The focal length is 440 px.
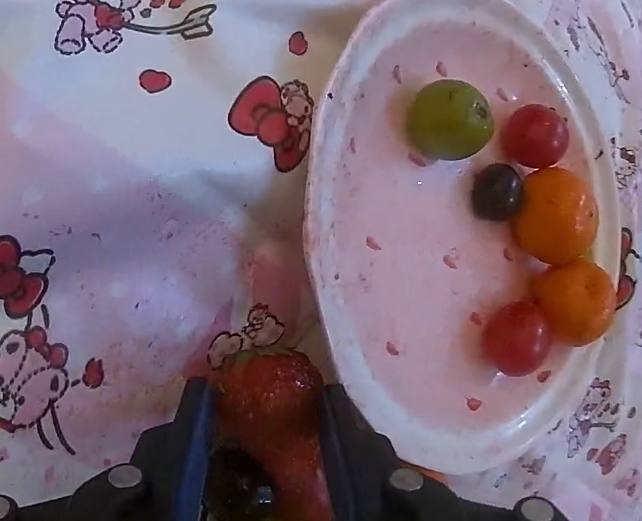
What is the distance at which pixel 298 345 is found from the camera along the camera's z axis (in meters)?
0.139

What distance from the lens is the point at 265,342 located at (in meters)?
0.135

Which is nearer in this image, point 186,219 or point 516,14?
point 186,219

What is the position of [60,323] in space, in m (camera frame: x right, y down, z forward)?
(-0.069, 0.016, 0.102)

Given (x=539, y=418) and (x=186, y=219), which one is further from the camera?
(x=539, y=418)

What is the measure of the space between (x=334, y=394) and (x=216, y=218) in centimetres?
5.8

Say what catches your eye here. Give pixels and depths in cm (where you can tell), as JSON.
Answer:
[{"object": "white plate", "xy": [336, 226]}, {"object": "green grape", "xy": [449, 118], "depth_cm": 14.7}, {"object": "dark grape", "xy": [237, 489], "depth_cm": 11.7}, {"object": "strawberry", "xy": [271, 395], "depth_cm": 10.9}]

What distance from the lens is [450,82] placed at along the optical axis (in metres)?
0.148

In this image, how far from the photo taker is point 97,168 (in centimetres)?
9.5

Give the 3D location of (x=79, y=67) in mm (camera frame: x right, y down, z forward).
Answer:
(-60, -51, 94)

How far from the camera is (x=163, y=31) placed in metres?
0.112

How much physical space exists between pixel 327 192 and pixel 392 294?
0.183 feet

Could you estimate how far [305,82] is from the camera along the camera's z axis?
0.131 metres

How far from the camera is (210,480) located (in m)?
0.118

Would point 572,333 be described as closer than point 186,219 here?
No

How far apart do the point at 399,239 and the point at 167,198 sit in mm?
88

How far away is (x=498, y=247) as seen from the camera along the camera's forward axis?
19.1 centimetres

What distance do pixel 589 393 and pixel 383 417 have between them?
0.186 meters
